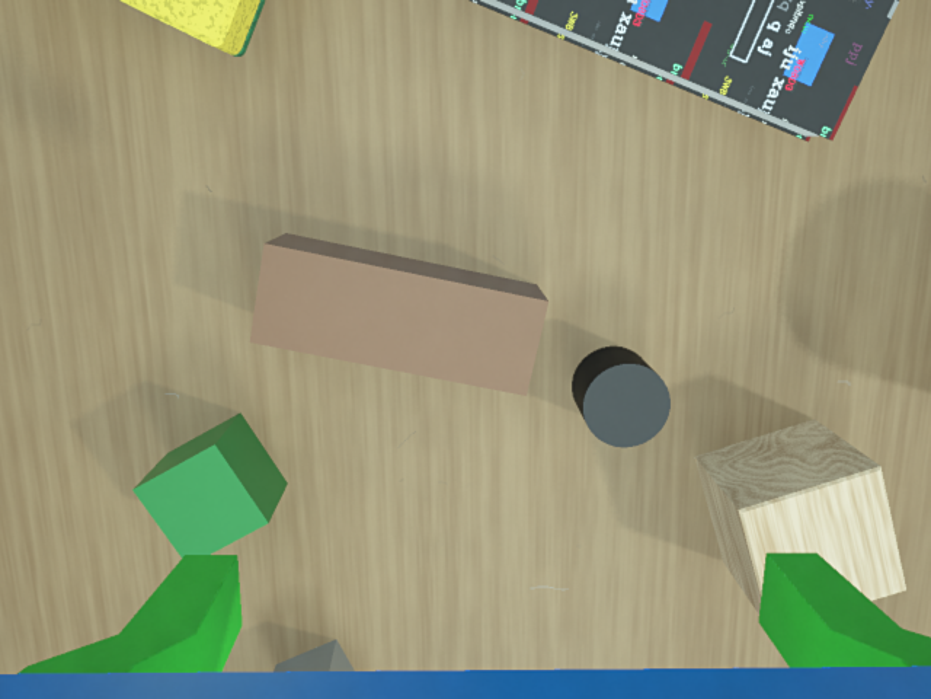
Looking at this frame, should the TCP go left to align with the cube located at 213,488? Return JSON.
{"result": true}
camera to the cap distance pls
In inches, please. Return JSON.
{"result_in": 12.3}
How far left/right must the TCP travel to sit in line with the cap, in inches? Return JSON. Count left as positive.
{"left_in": -2.4}
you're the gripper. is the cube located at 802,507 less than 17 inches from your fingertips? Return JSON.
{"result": true}
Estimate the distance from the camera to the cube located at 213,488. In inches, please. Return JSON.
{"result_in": 12.2}
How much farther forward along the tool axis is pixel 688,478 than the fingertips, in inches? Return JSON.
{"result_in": 8.0}
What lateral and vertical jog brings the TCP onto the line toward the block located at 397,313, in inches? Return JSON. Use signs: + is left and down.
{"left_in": 1.1, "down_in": -0.8}
